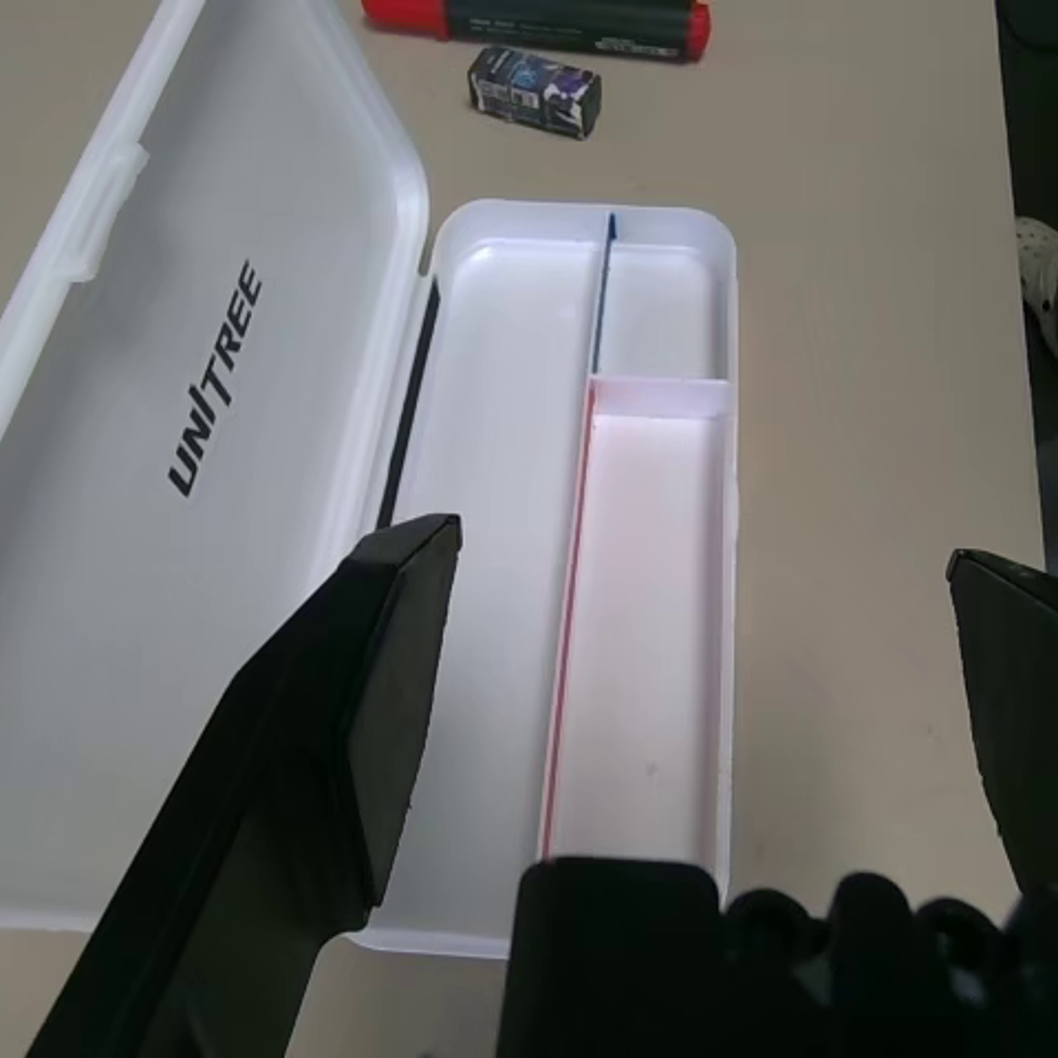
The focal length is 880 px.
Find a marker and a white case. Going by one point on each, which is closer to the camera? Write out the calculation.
Marker: pixel (668, 31), depth: about 29.6 cm
White case: pixel (245, 192), depth: about 18.6 cm
Depths: 18.6 < 29.6
Answer: white case
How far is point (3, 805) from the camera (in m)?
0.123
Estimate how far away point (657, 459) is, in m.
0.228
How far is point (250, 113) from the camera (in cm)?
18.7
